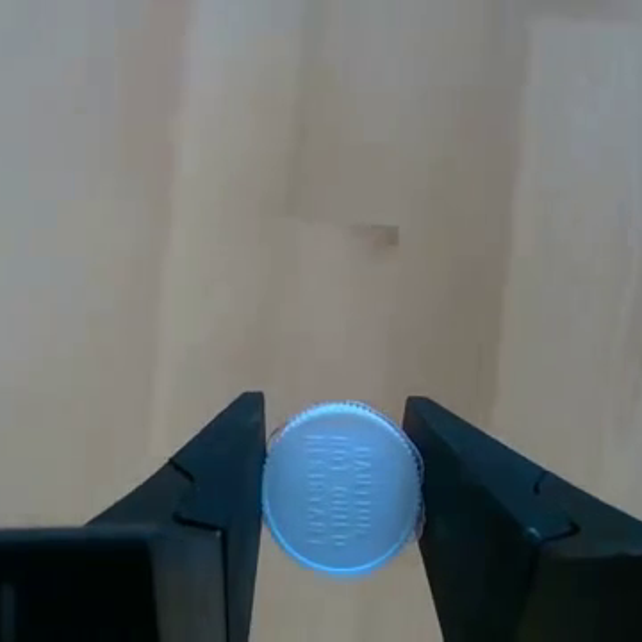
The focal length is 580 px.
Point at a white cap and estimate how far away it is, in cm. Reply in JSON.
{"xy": [343, 460], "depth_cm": 9.2}
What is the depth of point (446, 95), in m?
0.24
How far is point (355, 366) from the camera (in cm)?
24.0
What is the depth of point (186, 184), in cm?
24.0
